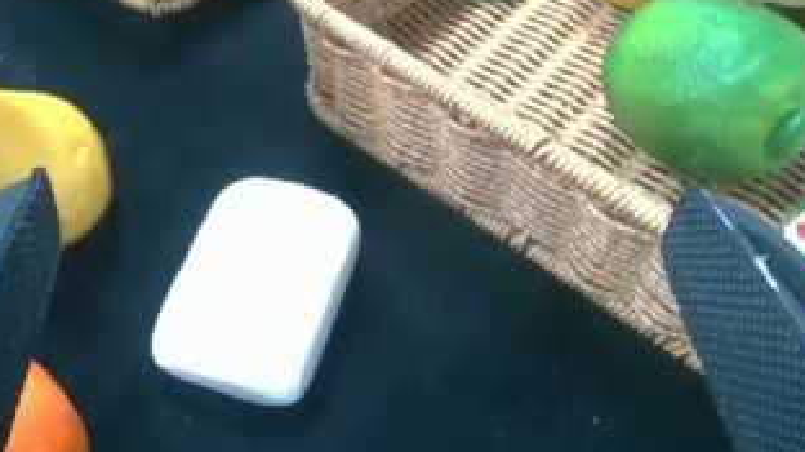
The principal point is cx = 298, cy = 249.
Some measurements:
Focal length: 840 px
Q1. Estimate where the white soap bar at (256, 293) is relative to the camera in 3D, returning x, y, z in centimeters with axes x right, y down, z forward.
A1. [-1.6, 1.7, 31.3]

